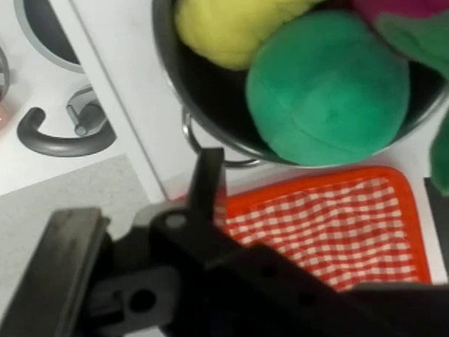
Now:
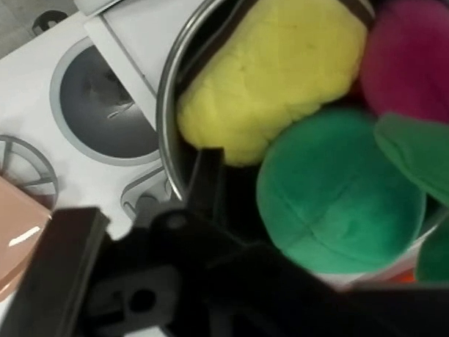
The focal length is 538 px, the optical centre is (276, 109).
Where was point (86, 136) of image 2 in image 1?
[44, 37]
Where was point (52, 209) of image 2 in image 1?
[0, 101]
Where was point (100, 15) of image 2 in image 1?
out of view
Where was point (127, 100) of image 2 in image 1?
hidden
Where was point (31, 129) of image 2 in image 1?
out of view
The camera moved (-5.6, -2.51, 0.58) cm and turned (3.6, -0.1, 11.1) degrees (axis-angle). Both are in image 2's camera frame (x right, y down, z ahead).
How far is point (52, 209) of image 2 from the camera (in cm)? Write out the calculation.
Same point in image 1: (0, 101)
Lens distortion: small
With the camera's turn undone = (0, 101) rotated by (-3.6, 0.1, -11.1) degrees = (7, 188)
Shift in x = 7 - 52 = -45 px
Pixels from centre = 7 - 276 = -269 px
Depth = (focal length * move right - pixels from centre * move ahead) / shift = (538 * (-5.6) - (-269) * 0.58) / (-45) = (-3012.8 - (-156.02)) / (-45) = -2856.78 / (-45) = 63.5 cm
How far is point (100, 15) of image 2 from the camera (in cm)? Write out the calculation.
Same point in image 1: out of view, so can't triangulate
Depth by eye ~ 22.8 cm
